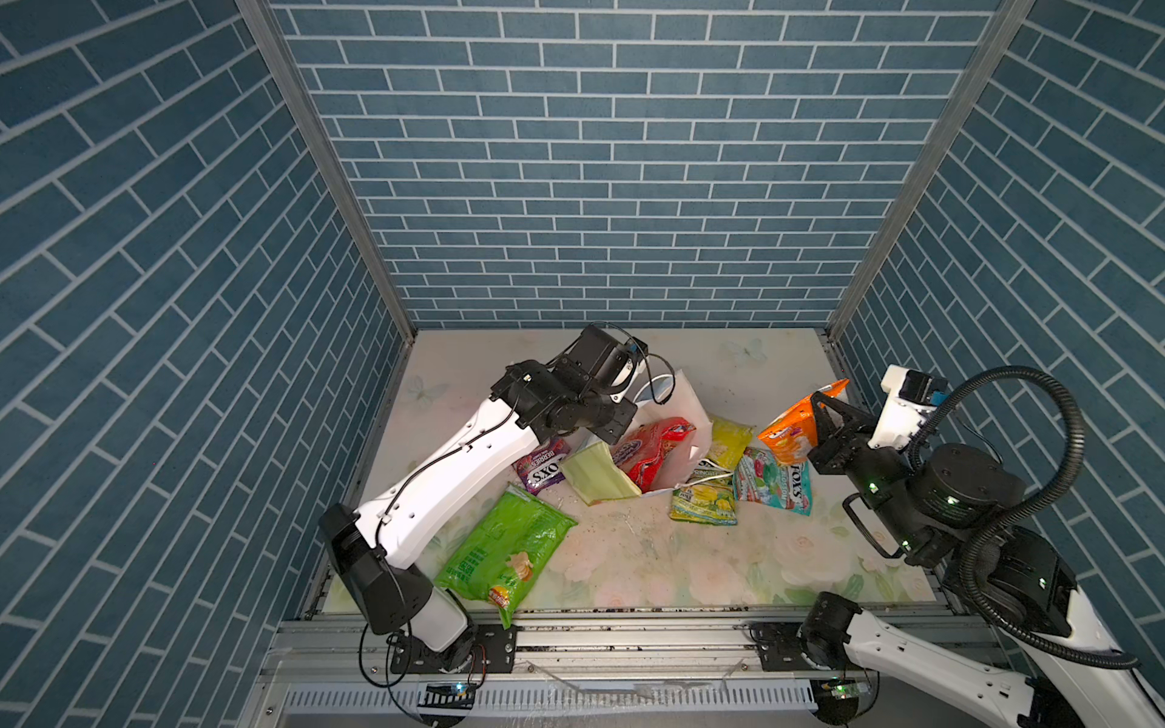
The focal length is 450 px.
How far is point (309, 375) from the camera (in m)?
0.86
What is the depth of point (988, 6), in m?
0.73
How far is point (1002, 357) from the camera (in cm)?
74.7
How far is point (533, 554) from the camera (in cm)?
81.3
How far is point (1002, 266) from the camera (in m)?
0.75
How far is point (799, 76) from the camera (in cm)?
79.5
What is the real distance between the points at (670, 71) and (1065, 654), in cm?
90.3
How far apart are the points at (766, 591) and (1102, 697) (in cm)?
46.6
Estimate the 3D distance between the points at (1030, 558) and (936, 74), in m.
0.83
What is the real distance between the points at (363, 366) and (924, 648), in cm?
115.4
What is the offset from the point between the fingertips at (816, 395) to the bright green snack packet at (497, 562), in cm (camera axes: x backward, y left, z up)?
-23.2, 46.4, -31.3
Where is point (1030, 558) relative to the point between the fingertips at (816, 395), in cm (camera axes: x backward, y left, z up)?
18.1, -10.3, -13.3
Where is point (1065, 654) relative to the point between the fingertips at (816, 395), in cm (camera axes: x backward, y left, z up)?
21.4, -9.9, -19.7
